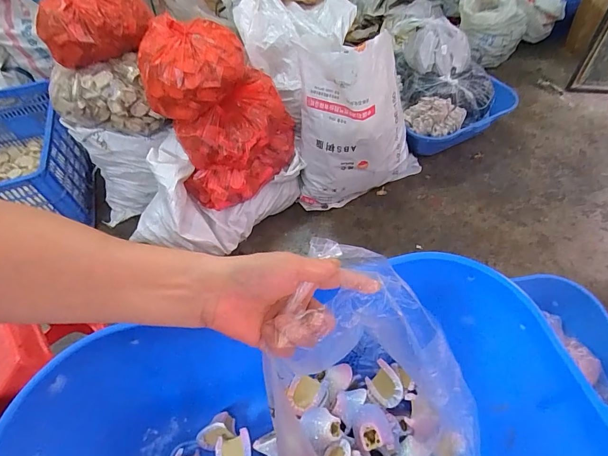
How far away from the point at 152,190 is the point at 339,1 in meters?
1.083

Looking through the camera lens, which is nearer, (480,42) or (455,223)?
(455,223)

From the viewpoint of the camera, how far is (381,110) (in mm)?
1103

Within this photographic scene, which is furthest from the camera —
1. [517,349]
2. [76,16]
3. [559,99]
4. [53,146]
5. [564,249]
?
[559,99]

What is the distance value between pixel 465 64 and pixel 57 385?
1.589 meters

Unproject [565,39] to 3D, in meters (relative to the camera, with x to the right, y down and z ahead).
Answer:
(1.541, -1.111, 1.981)

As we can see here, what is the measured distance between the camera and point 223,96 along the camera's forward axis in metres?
1.079

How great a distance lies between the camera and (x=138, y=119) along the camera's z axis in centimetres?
113.7

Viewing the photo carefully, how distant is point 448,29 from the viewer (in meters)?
1.388

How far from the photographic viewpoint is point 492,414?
43.2 cm

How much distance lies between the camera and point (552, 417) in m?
0.369

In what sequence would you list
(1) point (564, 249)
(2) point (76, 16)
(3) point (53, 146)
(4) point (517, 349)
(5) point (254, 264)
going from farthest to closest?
(3) point (53, 146)
(1) point (564, 249)
(2) point (76, 16)
(4) point (517, 349)
(5) point (254, 264)

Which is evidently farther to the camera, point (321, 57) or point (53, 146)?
point (53, 146)

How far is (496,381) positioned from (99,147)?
1294 millimetres

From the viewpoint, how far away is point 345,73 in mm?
993

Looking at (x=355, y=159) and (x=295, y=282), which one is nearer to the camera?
(x=295, y=282)

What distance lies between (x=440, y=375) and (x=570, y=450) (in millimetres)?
161

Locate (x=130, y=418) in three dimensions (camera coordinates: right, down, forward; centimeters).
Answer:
(-22.8, 25.3, 48.5)

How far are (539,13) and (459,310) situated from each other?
233.4 cm

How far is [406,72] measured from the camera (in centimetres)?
155.5

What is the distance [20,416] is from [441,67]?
62.72 inches

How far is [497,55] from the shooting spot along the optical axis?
1.914 meters

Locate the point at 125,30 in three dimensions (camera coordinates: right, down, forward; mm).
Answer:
(-523, -584, 1077)
